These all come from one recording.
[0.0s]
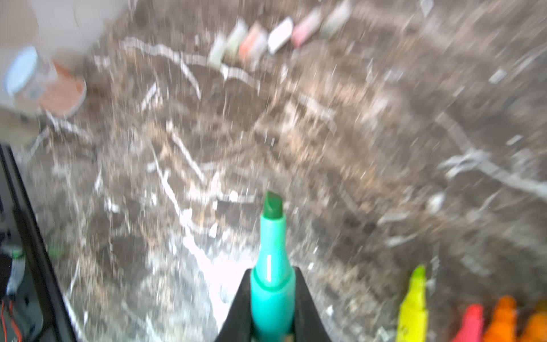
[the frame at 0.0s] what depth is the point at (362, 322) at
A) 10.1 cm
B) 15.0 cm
B
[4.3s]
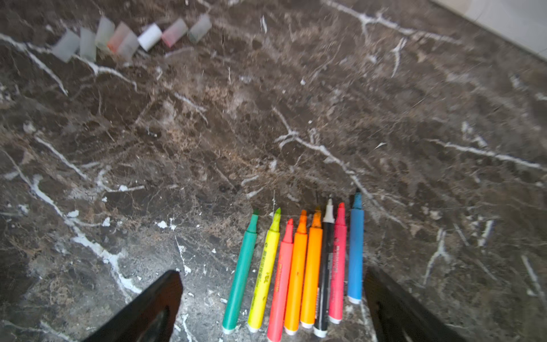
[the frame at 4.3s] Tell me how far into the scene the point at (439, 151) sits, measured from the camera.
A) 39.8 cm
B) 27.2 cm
B
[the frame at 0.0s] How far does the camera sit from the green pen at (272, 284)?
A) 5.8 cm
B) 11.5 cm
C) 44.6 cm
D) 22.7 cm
A
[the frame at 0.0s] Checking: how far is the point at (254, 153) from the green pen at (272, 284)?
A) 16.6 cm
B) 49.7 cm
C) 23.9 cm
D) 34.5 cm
A
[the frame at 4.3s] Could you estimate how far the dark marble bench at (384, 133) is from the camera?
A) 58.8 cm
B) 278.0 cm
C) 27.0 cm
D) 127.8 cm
C
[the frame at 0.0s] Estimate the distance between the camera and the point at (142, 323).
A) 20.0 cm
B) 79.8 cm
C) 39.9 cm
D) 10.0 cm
A
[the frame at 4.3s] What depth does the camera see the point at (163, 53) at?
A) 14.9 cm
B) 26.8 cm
B
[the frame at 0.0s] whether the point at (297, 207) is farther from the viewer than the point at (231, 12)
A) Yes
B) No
B
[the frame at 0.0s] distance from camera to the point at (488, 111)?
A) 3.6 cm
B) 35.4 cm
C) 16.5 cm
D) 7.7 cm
C
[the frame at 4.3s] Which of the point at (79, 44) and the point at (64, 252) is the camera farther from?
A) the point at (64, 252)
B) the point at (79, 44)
B
